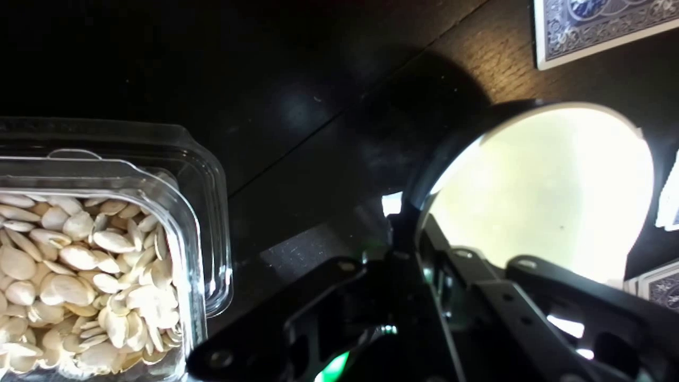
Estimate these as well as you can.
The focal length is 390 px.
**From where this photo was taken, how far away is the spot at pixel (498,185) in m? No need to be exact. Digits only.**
0.19

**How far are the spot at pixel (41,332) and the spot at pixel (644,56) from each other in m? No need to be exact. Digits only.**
0.37

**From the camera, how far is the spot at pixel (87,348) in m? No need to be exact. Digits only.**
0.20

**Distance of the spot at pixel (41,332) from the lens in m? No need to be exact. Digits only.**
0.21

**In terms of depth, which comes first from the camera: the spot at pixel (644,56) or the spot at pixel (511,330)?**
spot at pixel (511,330)

